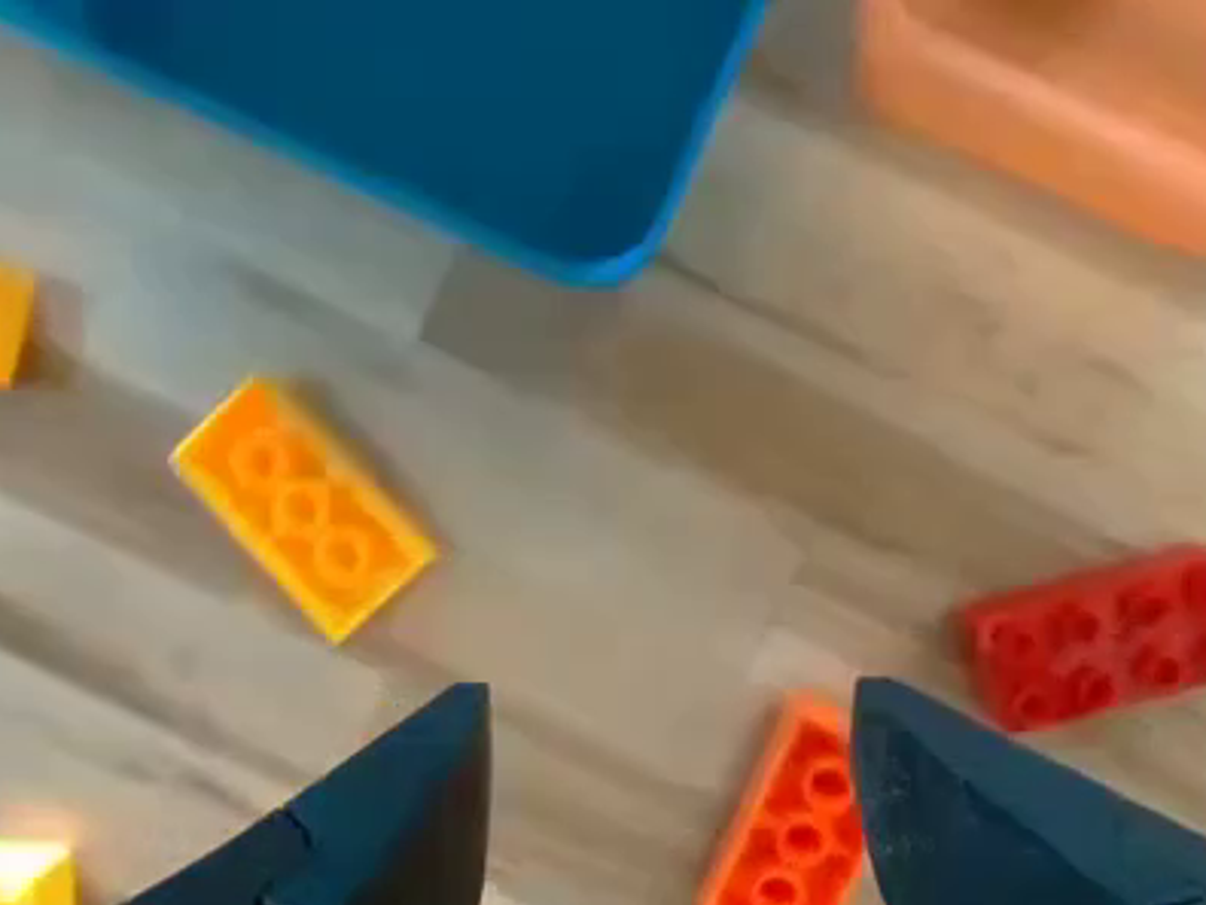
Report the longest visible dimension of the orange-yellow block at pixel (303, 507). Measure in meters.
around 0.066 m

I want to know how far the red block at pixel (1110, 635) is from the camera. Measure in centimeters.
24.4 cm or so.

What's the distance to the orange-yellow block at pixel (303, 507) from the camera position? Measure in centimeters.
It's 25.4 cm away.

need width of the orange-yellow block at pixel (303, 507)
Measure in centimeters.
3.9 cm, roughly.

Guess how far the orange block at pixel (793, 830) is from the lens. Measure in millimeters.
Estimated at 255 mm.

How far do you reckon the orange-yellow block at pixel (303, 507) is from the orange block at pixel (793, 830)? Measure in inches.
Just about 6.0 in.

